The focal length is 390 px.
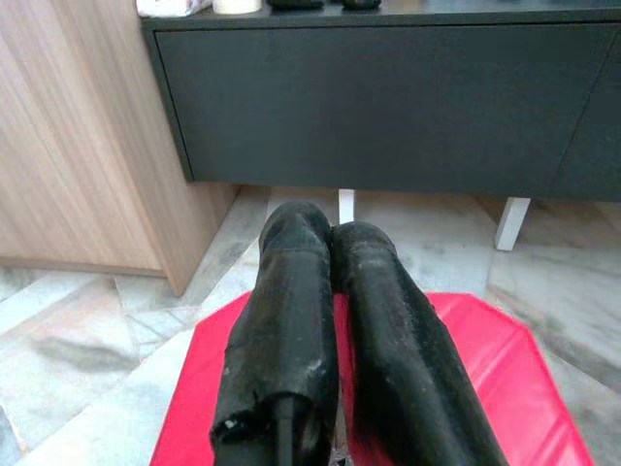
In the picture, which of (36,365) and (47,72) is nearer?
(47,72)

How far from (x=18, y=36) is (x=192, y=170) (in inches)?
15.14

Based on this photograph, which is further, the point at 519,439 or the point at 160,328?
the point at 160,328

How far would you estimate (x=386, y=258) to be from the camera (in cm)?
7.4

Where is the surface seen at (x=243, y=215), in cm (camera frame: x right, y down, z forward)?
(-19.5, -4.4, 117.4)

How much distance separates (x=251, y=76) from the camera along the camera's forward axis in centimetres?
73.0

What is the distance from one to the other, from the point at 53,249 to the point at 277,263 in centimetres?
100.9

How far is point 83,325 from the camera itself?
0.884 m

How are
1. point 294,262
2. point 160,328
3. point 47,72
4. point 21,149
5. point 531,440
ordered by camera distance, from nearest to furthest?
1. point 294,262
2. point 531,440
3. point 47,72
4. point 21,149
5. point 160,328

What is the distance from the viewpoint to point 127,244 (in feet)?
2.752

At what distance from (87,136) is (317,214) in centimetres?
71.4

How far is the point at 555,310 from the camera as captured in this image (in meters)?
0.837

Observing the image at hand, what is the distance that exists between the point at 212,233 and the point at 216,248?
42 mm

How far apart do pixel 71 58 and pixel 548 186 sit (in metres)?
0.868

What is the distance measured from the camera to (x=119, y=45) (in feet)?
2.181

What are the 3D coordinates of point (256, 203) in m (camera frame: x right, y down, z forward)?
(-0.159, -0.081, 1.214)

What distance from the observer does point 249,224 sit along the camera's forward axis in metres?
1.134

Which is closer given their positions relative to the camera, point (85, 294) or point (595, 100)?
point (595, 100)

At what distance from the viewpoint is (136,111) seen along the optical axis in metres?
0.719

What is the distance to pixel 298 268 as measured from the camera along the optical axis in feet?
0.215

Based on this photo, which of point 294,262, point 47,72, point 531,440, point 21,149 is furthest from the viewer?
point 21,149

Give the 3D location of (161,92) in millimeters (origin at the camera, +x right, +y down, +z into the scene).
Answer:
(-292, -274, 781)

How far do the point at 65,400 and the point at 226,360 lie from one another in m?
0.877
